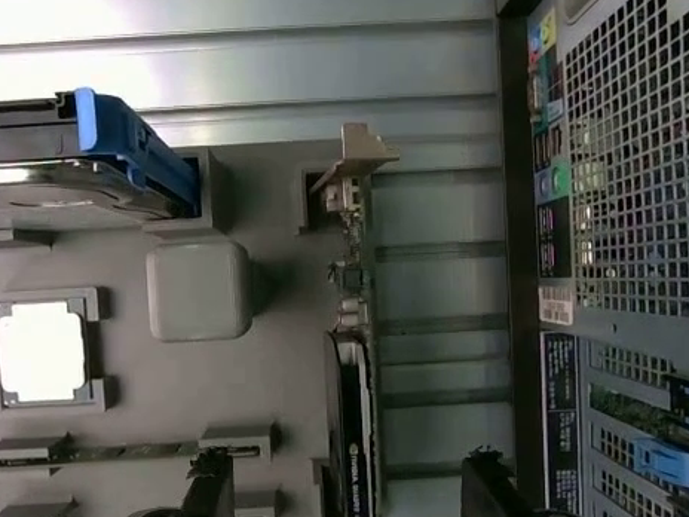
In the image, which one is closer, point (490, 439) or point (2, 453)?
point (2, 453)

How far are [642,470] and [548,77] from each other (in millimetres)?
180

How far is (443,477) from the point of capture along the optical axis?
12.45 inches

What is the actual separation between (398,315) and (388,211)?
0.185 ft

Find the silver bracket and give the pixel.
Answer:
[354, 171]

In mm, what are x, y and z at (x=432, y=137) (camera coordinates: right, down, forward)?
(47, -64, 321)

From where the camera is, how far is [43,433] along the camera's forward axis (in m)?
0.298

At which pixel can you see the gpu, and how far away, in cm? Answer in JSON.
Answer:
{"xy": [354, 444], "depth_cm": 23.4}

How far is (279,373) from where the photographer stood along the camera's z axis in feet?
1.013

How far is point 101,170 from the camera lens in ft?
0.559

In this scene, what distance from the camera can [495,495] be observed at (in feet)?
0.391

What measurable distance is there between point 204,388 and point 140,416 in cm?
3.8

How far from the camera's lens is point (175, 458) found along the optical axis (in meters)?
0.278

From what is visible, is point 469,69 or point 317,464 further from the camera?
point 469,69

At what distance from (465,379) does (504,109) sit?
0.469ft

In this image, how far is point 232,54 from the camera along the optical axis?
0.319 meters

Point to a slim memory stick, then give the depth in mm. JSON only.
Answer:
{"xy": [125, 452], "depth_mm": 288}

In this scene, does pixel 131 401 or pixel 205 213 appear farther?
pixel 131 401

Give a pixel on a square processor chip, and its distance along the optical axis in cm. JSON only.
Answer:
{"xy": [42, 352], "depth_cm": 28.7}

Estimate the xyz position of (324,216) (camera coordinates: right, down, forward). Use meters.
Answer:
(-0.010, -0.020, 0.285)

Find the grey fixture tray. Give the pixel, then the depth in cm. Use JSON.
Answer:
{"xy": [265, 379], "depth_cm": 30.8}

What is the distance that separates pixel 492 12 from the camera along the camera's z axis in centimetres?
32.3
